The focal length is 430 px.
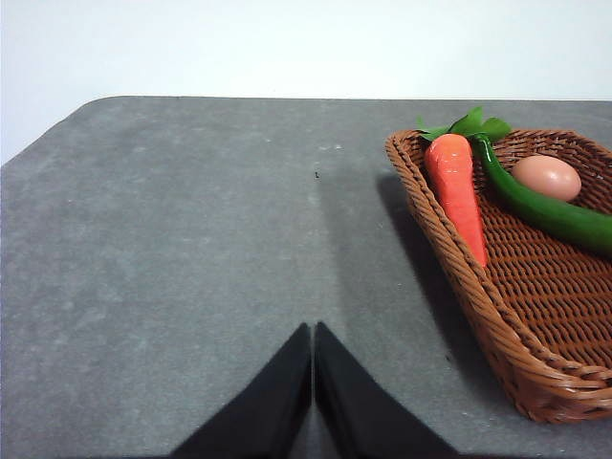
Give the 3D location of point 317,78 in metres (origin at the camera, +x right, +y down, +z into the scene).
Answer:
(0.007, -0.242, 0.696)

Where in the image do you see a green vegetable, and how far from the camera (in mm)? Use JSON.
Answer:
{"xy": [546, 213], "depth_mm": 358}

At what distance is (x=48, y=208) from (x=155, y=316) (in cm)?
19.4

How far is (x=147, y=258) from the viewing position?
1.130 feet

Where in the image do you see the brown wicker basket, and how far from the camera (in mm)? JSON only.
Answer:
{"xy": [535, 316], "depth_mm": 287}

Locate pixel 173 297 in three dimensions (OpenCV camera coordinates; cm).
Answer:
(-9.9, 4.8, 30.7)

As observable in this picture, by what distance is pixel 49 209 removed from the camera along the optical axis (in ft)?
1.321

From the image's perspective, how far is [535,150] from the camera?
1.412 ft

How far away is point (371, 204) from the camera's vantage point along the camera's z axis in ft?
1.396

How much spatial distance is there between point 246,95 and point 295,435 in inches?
26.39

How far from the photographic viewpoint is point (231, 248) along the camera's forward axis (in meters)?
0.358

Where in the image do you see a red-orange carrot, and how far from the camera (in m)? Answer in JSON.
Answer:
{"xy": [457, 191], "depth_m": 0.348}

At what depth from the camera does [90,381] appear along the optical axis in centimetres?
24.8

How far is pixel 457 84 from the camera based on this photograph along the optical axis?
716mm

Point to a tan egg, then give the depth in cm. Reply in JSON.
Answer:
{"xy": [546, 176], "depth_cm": 38.2}

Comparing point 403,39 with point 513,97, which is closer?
point 403,39

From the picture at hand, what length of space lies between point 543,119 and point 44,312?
669 millimetres

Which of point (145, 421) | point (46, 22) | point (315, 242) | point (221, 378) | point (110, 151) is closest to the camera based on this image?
point (145, 421)

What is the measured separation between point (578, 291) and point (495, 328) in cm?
14.3

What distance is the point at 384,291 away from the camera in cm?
31.8

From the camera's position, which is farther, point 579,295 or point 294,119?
point 294,119
